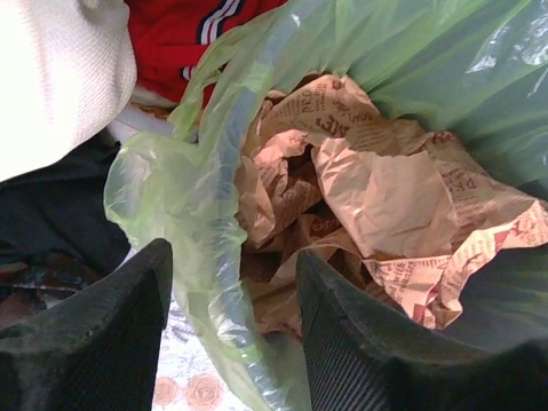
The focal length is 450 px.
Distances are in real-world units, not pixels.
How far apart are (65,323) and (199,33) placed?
27.0 centimetres

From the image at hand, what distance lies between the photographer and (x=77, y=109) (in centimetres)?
26.0

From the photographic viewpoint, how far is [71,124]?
0.887 feet

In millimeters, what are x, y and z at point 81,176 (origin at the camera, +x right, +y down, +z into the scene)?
(-152, -23, 341)

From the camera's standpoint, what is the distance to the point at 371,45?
0.28 m

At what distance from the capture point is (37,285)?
31.8 cm

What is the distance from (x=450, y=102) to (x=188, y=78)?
0.607ft

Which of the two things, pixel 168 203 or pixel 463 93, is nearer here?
pixel 168 203

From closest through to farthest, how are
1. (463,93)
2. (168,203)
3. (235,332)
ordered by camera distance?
(235,332) → (168,203) → (463,93)

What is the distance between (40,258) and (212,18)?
0.727 ft

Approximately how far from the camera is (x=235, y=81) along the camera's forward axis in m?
0.18

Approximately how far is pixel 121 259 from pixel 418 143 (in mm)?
251

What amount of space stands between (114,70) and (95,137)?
0.371 feet

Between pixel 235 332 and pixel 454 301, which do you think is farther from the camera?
pixel 454 301

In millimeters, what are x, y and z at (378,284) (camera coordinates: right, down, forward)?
(66, 50, 290)

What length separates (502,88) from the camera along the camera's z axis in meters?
0.28

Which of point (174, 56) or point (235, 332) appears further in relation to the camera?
point (174, 56)

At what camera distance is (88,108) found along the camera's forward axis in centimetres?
26.2

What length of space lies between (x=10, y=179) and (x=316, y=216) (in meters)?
0.23

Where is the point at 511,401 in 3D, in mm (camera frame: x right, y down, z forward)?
(21, 17, 40)

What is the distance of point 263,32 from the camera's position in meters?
0.20

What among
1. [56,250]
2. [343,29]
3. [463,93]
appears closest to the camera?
[343,29]

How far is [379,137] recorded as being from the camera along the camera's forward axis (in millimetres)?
342
